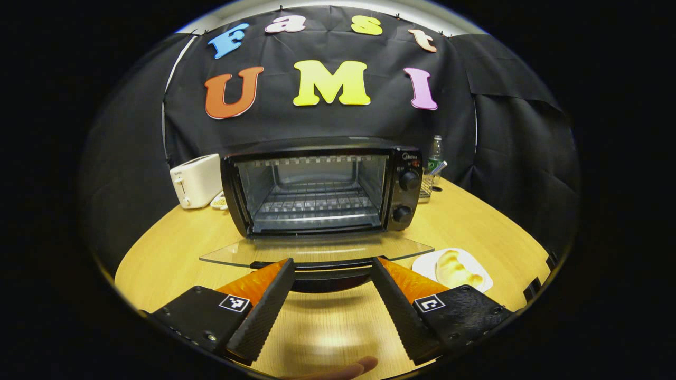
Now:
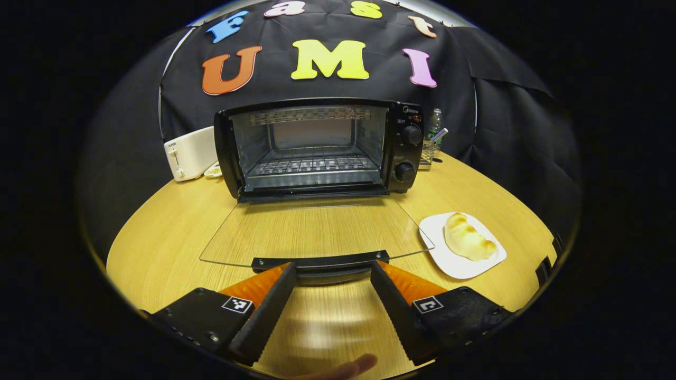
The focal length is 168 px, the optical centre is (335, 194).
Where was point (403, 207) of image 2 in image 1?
[400, 245]
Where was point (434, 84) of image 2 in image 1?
[435, 106]
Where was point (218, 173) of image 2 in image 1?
[224, 205]
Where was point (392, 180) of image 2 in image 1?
[390, 222]
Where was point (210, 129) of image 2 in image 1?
[215, 158]
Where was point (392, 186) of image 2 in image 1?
[390, 226]
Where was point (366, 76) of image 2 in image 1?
[368, 101]
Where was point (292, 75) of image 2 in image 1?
[294, 101]
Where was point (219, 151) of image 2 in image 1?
[227, 194]
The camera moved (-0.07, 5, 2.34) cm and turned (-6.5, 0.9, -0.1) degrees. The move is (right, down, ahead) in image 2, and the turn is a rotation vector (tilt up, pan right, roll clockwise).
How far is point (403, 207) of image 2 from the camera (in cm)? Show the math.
In image 1: (400, 245)
Lens distortion: too large to triangulate
Depth by eye: about 26.9 cm
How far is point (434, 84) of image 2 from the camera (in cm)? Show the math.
In image 1: (435, 106)
Lens distortion: too large to triangulate
Depth by eye: about 54.3 cm
